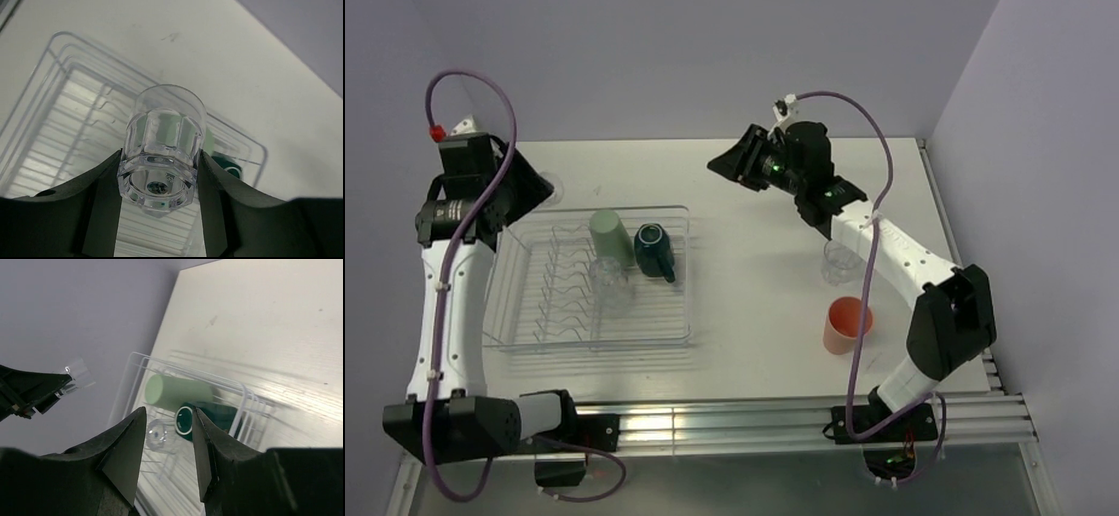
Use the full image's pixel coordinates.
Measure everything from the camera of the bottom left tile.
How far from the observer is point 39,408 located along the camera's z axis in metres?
0.38

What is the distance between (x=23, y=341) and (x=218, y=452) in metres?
0.66

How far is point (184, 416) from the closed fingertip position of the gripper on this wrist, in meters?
0.20

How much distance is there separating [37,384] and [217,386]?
1.155 ft

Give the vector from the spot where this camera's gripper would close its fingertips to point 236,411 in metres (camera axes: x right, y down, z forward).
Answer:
(0.120, 0.029, 0.251)

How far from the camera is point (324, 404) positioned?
1.045 feet

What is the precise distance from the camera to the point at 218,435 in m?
0.09

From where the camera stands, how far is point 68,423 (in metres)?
0.68

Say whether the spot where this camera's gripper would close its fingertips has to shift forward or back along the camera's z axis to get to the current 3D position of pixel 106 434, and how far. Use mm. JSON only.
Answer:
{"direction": "back", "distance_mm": 54}

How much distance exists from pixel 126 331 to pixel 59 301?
0.21 m

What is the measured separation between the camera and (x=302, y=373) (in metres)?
0.35

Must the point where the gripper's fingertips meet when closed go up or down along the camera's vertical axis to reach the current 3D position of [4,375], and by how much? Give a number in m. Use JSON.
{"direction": "up", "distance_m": 0.035}

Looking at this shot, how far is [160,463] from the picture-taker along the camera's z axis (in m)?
0.58

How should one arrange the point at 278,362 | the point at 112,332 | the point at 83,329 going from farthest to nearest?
the point at 112,332
the point at 83,329
the point at 278,362

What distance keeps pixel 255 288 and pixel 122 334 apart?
437 mm

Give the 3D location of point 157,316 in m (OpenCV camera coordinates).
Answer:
(-0.067, -0.255, 0.768)

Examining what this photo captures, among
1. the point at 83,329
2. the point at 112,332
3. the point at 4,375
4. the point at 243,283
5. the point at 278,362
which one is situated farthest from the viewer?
the point at 112,332

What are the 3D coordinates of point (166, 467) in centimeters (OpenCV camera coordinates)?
(-2.3, 21.4, 55.5)

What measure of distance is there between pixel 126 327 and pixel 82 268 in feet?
0.68

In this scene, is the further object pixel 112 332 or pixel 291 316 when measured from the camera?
pixel 112 332

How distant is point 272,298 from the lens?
425mm

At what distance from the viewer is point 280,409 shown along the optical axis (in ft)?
1.20

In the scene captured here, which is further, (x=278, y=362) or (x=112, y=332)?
(x=112, y=332)

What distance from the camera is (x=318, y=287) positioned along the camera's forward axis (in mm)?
361

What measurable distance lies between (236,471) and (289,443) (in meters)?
0.35

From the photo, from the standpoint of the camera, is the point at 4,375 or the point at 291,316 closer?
the point at 4,375

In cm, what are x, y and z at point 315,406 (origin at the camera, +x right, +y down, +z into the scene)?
(22.0, 3.1, 32.6)
